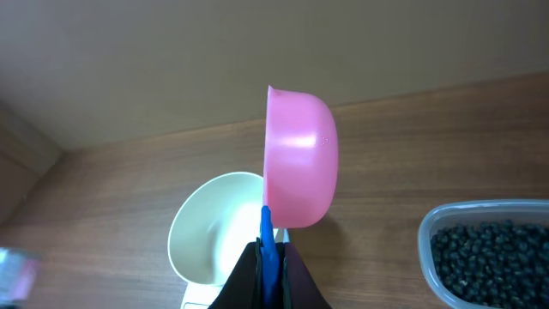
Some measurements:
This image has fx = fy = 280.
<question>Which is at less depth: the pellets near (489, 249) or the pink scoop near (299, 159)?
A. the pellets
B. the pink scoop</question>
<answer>B</answer>
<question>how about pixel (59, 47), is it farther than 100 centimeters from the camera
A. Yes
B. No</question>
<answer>B</answer>
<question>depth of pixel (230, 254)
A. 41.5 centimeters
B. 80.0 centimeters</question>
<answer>A</answer>
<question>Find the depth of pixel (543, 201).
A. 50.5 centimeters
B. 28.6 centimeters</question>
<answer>B</answer>
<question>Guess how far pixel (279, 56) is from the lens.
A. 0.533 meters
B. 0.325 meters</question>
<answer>A</answer>
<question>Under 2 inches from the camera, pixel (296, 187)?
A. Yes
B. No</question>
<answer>B</answer>
